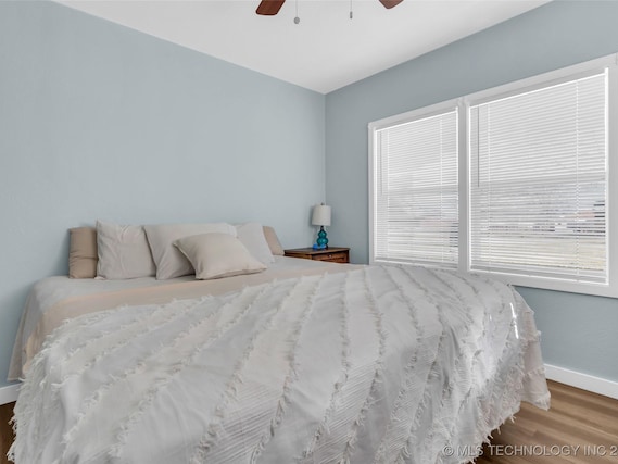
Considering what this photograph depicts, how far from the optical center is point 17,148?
7.06 feet

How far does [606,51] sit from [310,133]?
258 cm

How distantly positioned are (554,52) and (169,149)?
296 centimetres

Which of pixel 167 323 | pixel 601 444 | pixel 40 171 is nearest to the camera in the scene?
pixel 167 323

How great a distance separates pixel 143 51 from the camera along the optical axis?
2713 mm

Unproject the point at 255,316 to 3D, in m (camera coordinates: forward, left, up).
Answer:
(1.22, 0.19, -0.30)

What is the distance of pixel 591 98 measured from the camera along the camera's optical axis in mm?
2372

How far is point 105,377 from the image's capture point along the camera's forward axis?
80 cm

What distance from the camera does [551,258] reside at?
8.45 ft

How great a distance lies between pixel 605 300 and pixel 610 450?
98cm

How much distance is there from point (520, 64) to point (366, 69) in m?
1.38

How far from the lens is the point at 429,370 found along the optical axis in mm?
1190

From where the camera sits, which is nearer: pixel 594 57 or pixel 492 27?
pixel 594 57

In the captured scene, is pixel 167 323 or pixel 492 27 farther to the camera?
pixel 492 27

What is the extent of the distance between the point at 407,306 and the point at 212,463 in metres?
0.93

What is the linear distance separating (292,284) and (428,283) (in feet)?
2.31

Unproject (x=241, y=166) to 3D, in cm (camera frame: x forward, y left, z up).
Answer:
(338, 66, 64)

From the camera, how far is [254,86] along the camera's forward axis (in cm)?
348

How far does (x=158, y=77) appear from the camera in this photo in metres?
2.80

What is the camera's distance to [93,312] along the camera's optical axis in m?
1.36

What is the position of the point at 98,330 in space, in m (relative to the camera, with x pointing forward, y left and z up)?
(1.11, 0.69, -0.33)

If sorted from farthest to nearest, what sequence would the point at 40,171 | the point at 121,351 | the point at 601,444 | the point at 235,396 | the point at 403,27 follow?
1. the point at 403,27
2. the point at 40,171
3. the point at 601,444
4. the point at 121,351
5. the point at 235,396

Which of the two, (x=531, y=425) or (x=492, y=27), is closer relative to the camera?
(x=531, y=425)
